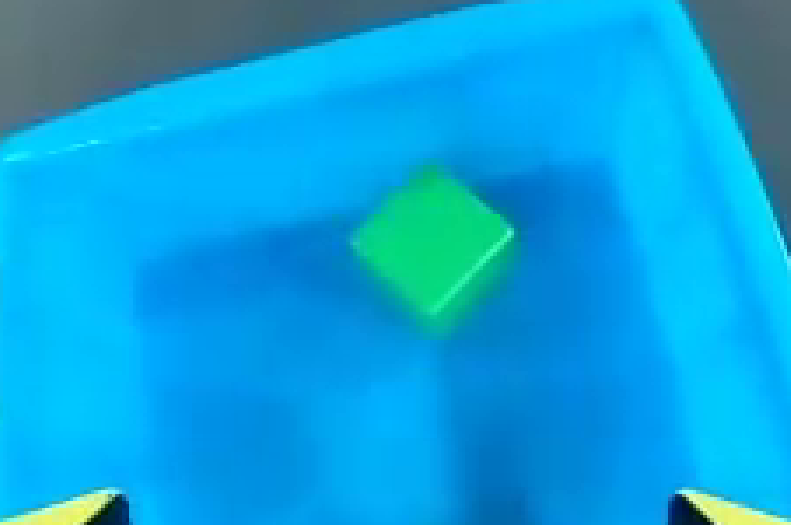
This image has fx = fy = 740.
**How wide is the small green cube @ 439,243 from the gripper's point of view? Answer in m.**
0.033

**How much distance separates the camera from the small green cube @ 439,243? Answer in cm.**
17.9

